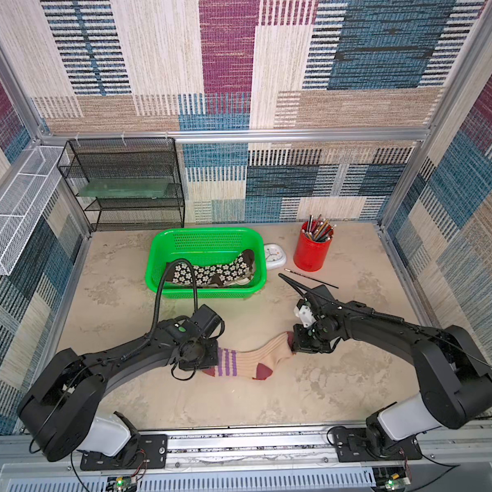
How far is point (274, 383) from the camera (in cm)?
85.8
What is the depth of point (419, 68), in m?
0.83
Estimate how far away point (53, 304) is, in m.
1.03
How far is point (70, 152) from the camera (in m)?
0.94
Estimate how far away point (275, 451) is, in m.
0.76
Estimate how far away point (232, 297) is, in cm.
105.0
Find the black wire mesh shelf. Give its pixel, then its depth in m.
(123, 181), 1.085 m
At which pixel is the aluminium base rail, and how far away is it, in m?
(340, 459), 0.733 m
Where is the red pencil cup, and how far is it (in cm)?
(313, 242), 98.3 cm
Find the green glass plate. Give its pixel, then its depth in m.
(149, 187), 1.088 m
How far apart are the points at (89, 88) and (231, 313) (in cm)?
77.8
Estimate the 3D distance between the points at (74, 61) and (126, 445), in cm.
92.0
